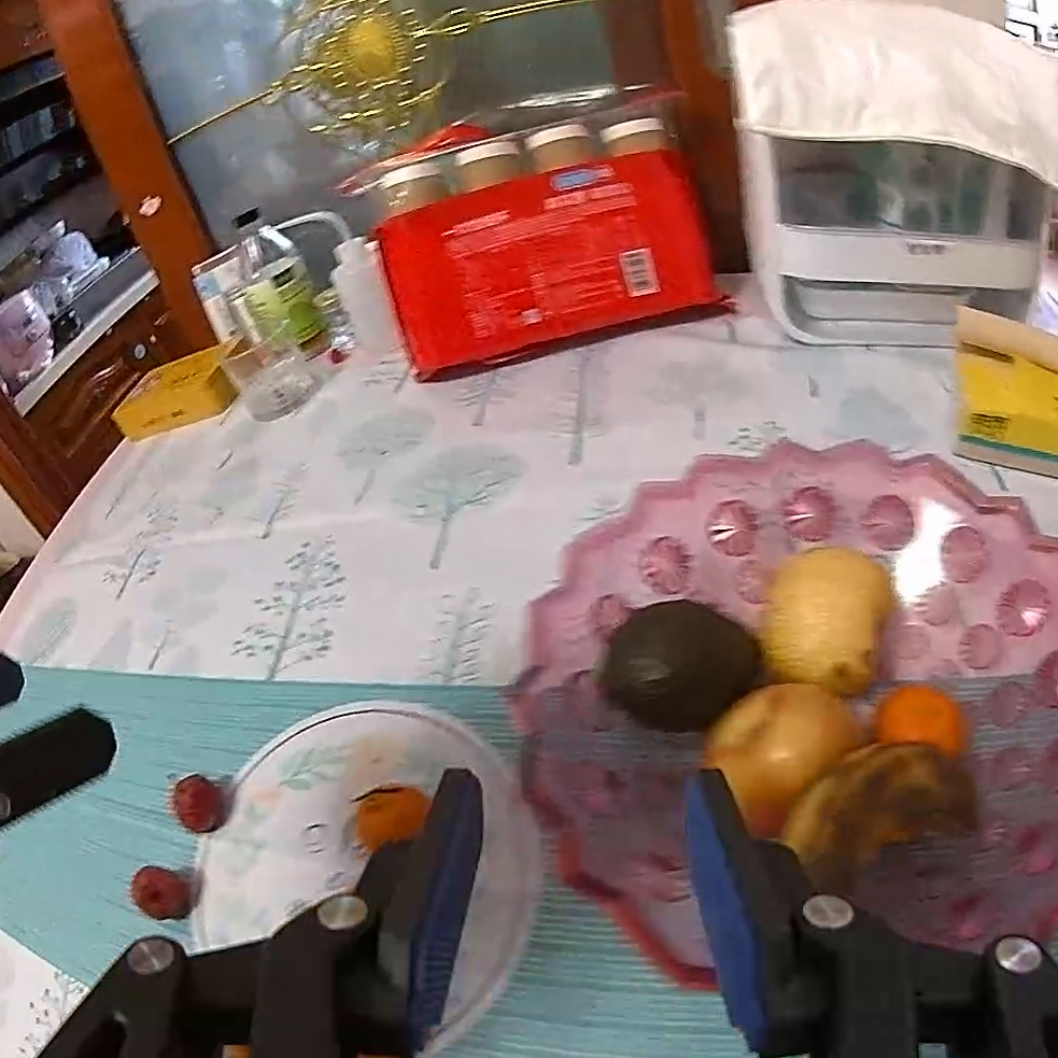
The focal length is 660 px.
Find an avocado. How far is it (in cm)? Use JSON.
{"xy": [677, 663], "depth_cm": 26.0}
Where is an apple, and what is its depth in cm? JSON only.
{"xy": [773, 746], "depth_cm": 23.2}
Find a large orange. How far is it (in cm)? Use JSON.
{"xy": [916, 711], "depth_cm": 25.5}
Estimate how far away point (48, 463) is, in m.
1.104
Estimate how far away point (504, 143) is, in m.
0.464
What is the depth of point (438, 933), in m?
0.081
